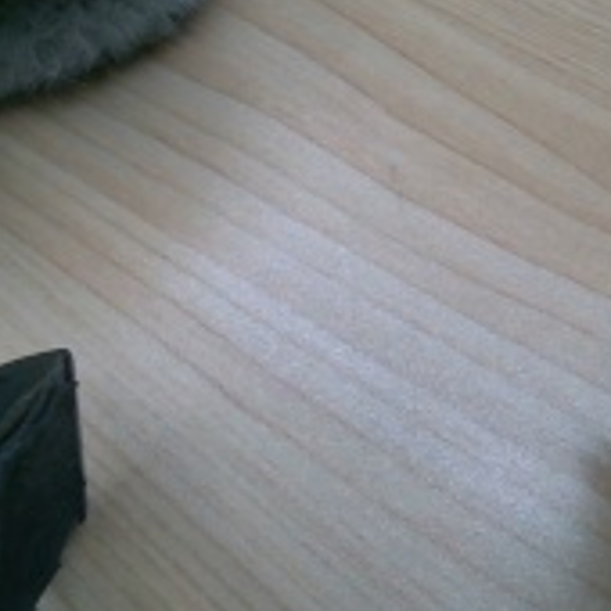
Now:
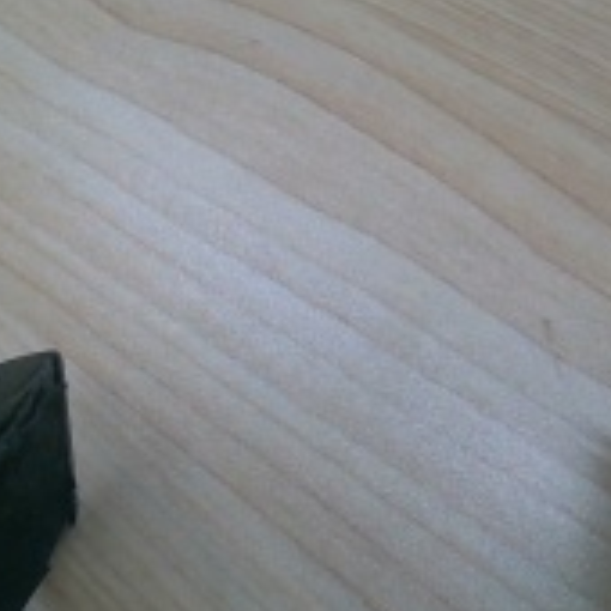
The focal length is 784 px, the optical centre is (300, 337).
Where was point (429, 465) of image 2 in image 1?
[280, 281]
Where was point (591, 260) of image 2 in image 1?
[439, 120]
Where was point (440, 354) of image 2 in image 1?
[297, 195]
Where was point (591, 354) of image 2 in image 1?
[431, 193]
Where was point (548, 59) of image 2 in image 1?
out of view
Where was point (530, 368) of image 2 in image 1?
[376, 205]
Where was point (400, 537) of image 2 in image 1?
[250, 337]
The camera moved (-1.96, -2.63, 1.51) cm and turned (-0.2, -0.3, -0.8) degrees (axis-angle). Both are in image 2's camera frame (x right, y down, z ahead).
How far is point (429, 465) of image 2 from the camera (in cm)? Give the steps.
Same point in image 1: (280, 281)
Lens distortion: small
Without the rotation = (280, 281) rotated by (0.2, 0.3, 0.8) degrees = (285, 278)
Shift in y = 278 - 465 = -187 px
Pixels from centre = 278 - 337 = -59 px
Depth = (focal length · move down - pixels from centre · move ahead) / shift = (784 · (-2.63) - (-59) · 1.51) / (-187) = (-2061.92 - (-89.09)) / (-187) = -1972.83 / (-187) = 10.5 cm
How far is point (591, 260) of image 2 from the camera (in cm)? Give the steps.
Same point in image 1: (439, 120)
Lens distortion: small
Without the rotation = (439, 120) rotated by (0.2, 0.3, 0.8) degrees = (446, 119)
Shift in x = 446 - 591 = -145 px
Pixels from centre = 446 - 300 = 146 px
Depth = (focal length · move right - pixels from centre · move ahead) / shift = (784 · (-1.96) - 146 · 1.51) / (-145) = (-1536.64 - 220.46) / (-145) = -1757.1 / (-145) = 12.1 cm
